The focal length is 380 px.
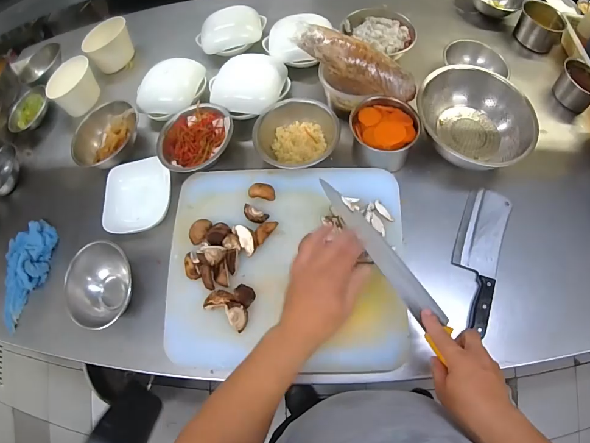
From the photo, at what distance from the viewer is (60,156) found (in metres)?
0.85

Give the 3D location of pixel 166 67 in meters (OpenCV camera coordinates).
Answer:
(-0.293, -0.329, 0.741)

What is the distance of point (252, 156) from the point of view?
78.8 centimetres

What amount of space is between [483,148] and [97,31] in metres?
1.00

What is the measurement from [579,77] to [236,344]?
99.2 centimetres

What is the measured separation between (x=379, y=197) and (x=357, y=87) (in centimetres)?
21.4

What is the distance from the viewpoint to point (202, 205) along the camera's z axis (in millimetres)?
659

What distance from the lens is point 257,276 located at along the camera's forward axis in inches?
23.34

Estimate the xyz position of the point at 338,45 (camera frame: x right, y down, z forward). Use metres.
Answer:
(0.069, -0.322, 0.632)

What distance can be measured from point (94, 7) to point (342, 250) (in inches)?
90.79

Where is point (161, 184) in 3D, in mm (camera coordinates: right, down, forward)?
(-257, -68, 686)

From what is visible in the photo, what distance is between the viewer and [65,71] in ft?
2.63

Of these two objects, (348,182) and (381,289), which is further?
(348,182)

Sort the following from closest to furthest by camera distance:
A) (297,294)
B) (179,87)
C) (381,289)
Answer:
(297,294) → (381,289) → (179,87)

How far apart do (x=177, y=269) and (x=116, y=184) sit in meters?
0.23

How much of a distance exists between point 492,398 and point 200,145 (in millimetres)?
646

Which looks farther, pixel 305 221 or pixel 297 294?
pixel 305 221

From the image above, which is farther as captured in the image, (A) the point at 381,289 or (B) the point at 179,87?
(B) the point at 179,87

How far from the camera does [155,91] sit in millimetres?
749

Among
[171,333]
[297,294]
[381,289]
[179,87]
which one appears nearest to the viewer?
[297,294]

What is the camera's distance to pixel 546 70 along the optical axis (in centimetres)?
80.6

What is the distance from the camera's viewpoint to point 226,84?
727mm

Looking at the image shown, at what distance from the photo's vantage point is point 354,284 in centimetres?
46.7
